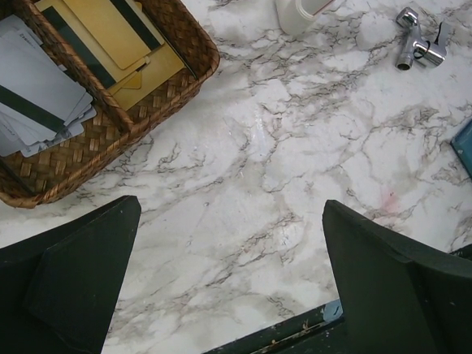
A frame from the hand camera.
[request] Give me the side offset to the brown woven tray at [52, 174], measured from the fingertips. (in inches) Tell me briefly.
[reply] Roughly 6.4 inches left for the brown woven tray at [52, 174].
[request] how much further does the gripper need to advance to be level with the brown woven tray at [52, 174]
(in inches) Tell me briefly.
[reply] The brown woven tray at [52, 174]: 3.7 inches.
